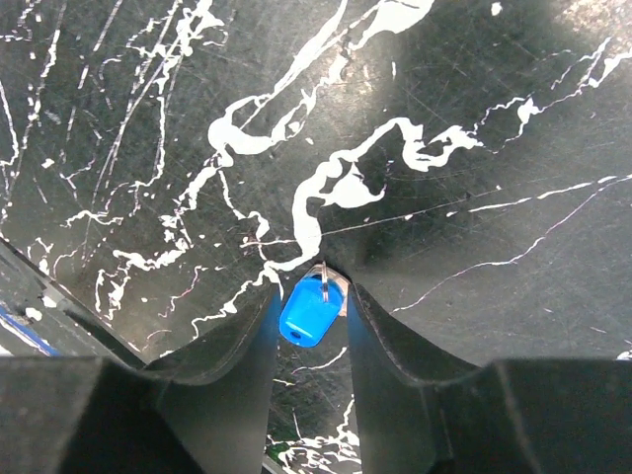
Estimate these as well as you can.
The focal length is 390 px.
Question: How far into the scene is point (x=331, y=293), counting from the camera? Reply in plain English.
Answer: The estimated depth of point (x=331, y=293) from the camera is 16.5 cm.

Question: Work out how far point (x=120, y=186) is from the camera's viewpoint. Reply in plain English.
Answer: Along the camera's viewing axis, point (x=120, y=186) is 18.0 cm out.

Question: How far does the camera sit from point (x=0, y=219)? Reply in plain English.
Answer: Point (x=0, y=219) appears at a camera distance of 23.1 cm.

Question: Which of point (x=587, y=373) and point (x=133, y=342) is the camera farther from? Reply in plain English.
Answer: Of point (x=587, y=373) and point (x=133, y=342), the one with the larger depth is point (x=133, y=342).

